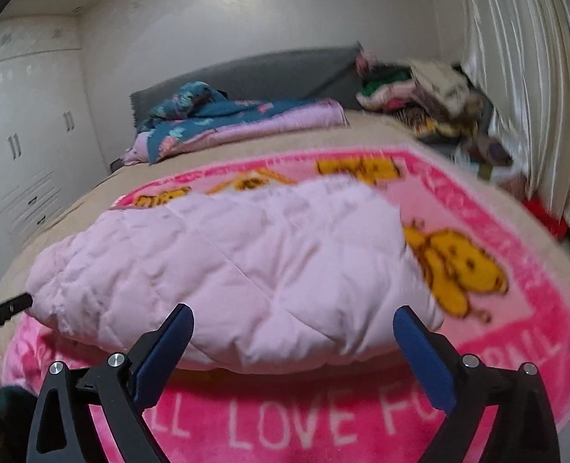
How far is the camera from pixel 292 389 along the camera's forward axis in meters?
0.195

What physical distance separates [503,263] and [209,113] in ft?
5.514

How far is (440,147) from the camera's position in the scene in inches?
56.74

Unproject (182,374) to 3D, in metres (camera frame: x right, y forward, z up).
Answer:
(-0.111, 0.217, -0.151)

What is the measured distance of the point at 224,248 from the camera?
0.233m

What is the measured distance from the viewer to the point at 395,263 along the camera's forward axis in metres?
0.160

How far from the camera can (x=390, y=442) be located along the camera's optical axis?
0.134 m

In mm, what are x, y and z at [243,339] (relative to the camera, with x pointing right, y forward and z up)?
(-31, 166, -78)

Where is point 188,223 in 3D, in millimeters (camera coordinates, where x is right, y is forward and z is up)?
(-111, 270, 10)

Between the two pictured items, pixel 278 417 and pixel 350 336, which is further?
pixel 278 417

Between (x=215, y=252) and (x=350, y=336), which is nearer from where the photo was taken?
(x=350, y=336)

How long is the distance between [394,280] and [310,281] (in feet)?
0.206

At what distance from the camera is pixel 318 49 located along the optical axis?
177.7 cm

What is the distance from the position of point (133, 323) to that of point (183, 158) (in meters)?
1.279

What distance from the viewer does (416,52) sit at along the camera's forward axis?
5.518 feet

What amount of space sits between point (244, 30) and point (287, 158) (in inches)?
76.00

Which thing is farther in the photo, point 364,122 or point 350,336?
point 364,122

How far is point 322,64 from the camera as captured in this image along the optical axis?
1.755 meters

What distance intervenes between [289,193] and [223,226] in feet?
0.316

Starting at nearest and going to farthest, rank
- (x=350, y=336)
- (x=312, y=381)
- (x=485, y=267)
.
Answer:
(x=350, y=336)
(x=312, y=381)
(x=485, y=267)

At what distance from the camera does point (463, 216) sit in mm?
378

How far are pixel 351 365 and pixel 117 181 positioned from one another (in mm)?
1528

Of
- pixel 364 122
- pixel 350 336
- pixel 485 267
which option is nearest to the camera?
pixel 350 336
